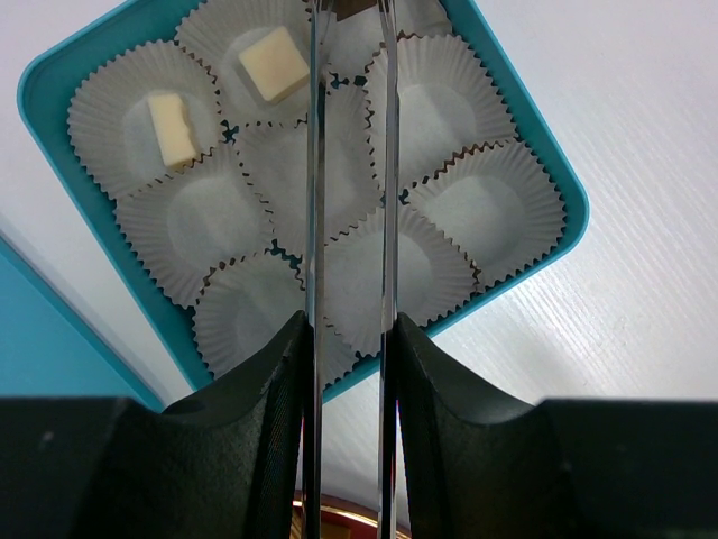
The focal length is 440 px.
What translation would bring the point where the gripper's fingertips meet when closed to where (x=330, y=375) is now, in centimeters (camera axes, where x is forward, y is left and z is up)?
(4.0, 0.9, -2.6)

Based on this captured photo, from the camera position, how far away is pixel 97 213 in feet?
0.64

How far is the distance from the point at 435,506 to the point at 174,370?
0.21m

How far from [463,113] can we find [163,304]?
0.582 ft

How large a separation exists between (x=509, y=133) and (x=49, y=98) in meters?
0.21

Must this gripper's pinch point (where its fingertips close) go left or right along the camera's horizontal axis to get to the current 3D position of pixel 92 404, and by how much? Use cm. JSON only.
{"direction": "left", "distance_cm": 1.8}

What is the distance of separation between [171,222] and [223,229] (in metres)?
0.03

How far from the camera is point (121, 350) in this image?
0.24 m

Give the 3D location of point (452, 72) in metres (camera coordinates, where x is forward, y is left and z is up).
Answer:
(0.219, -0.046, 0.100)

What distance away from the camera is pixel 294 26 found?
0.22 meters

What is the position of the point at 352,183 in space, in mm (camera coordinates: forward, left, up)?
(223, 4, 45)

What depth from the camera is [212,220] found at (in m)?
0.23

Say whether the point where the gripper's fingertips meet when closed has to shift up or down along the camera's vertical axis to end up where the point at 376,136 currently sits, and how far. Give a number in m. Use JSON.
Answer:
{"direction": "up", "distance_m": 0.083}

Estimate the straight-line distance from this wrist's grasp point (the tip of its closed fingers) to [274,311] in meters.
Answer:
0.09

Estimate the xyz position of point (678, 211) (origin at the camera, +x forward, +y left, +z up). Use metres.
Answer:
(0.239, -0.175, 0.033)

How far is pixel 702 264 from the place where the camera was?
24.0 centimetres

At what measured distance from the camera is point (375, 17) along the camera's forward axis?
0.736 ft

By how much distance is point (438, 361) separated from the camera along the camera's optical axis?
10.3cm

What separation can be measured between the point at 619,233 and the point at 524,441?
24.0cm

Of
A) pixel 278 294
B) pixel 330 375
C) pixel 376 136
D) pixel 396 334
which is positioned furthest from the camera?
pixel 278 294

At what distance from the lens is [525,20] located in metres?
0.23

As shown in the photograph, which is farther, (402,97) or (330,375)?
(402,97)

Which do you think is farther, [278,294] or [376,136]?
[278,294]

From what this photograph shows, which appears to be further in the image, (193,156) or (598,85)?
(598,85)

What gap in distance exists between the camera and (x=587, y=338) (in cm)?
24.1

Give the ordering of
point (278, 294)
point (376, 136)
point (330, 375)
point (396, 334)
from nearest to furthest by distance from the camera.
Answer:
point (396, 334) → point (330, 375) → point (376, 136) → point (278, 294)

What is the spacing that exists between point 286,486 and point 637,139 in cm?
25.1
